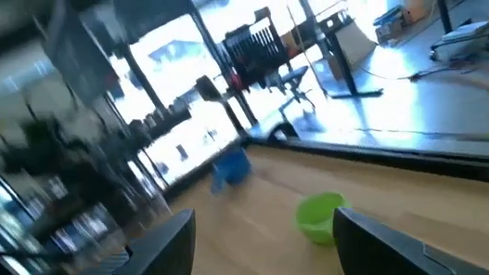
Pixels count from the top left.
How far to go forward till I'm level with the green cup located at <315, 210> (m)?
0.249 m or so.

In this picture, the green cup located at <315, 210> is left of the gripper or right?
Going by the photo, right.

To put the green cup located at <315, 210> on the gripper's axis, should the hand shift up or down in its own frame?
It's down in the gripper's frame.

